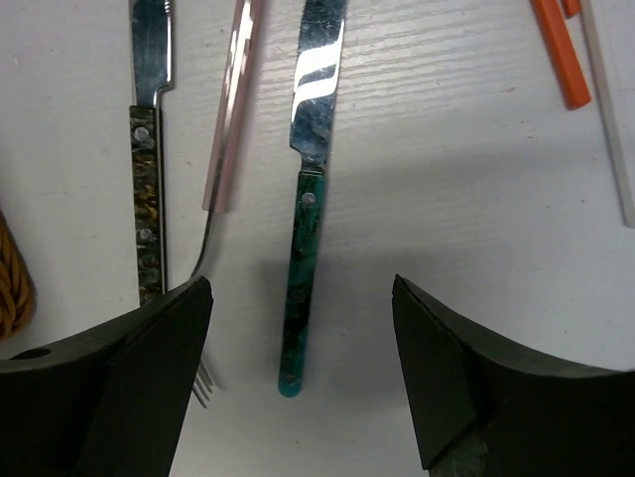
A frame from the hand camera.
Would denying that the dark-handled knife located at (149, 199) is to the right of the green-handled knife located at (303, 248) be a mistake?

no

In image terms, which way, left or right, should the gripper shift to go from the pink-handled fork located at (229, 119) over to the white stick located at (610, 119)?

right

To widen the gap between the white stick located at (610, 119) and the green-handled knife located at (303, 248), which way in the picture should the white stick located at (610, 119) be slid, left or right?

right

